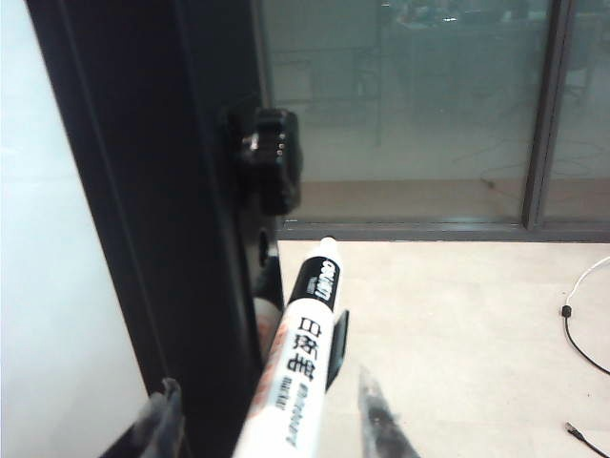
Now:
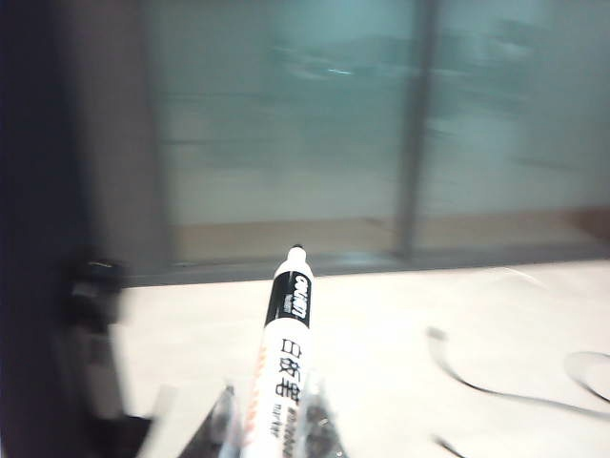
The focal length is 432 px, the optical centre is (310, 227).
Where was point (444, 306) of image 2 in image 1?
[573, 281]
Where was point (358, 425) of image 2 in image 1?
[471, 399]
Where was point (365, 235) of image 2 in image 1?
[480, 200]
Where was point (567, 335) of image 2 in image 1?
out of view
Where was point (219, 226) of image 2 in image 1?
[323, 189]
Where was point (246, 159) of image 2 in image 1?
[352, 119]
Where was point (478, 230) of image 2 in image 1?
out of view
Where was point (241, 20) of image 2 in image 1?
out of view
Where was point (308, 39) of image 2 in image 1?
out of view
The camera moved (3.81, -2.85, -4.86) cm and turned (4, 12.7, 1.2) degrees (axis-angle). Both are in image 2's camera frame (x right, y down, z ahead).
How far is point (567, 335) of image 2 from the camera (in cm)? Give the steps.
In image 1: out of view, so can't triangulate
Estimated depth ≈ 158.3 cm
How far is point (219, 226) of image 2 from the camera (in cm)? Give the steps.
In image 1: (323, 189)
Lens distortion: small
Without the rotation = (323, 189) rotated by (-4, -12.7, -1.2) degrees = (226, 220)
Parallax in x = 226 − 219 = 7 px, too small to triangulate
Estimated depth ≈ 184.6 cm
